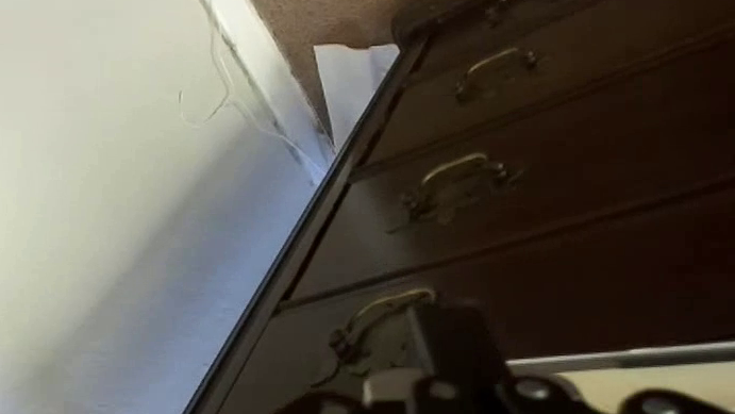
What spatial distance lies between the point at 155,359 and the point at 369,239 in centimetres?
37.9

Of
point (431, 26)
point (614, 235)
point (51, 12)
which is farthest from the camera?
point (431, 26)

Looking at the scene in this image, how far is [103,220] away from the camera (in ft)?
2.546

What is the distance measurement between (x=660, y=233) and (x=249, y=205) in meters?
0.718

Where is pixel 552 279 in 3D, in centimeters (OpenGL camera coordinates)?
(8.4, -3.4, -36.3)

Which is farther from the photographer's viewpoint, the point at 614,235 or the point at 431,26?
the point at 431,26

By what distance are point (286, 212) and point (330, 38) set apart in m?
0.254

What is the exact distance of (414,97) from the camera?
0.727 m

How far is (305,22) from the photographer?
1120mm

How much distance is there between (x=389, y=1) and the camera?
1064 mm

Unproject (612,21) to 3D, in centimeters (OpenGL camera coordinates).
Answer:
(18.5, 14.0, -62.2)

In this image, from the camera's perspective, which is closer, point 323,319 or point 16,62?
point 323,319

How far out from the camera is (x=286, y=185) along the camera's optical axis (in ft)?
3.632

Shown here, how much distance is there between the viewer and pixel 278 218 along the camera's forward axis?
1.062 metres

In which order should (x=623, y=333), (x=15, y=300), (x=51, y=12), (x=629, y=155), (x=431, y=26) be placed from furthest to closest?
1. (x=431, y=26)
2. (x=51, y=12)
3. (x=15, y=300)
4. (x=629, y=155)
5. (x=623, y=333)

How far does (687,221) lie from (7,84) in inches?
24.00

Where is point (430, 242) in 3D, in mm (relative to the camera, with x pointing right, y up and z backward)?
(36, -21, -462)

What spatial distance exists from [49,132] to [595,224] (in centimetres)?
55.4

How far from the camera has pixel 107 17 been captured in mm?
865

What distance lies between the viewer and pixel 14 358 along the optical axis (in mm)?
643

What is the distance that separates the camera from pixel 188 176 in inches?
36.09

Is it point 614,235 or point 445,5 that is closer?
point 614,235

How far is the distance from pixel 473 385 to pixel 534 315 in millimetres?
220
